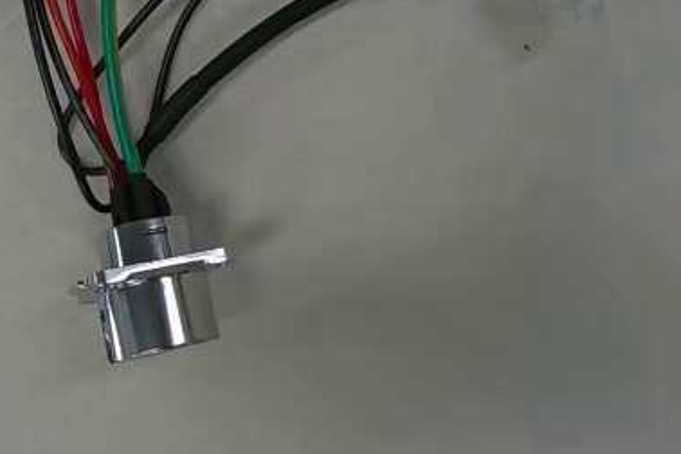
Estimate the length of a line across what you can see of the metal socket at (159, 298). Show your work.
True span: about 2.9 cm
Edge pixels: (141, 221), (171, 349)
Span in the image = sqrt((171 - 141)^2 + (349 - 221)^2) = 131 px
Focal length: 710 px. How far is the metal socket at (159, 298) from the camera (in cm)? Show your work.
Depth = focal length * true span / span in the image = 710 * 2.9 / 131 = 15.7 cm
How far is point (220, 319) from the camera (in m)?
0.182
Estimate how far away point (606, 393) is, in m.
0.188
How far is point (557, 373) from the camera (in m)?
0.186
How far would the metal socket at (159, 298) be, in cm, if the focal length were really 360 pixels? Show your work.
Depth = focal length * true span / span in the image = 360 * 2.9 / 131 = 8.0 cm
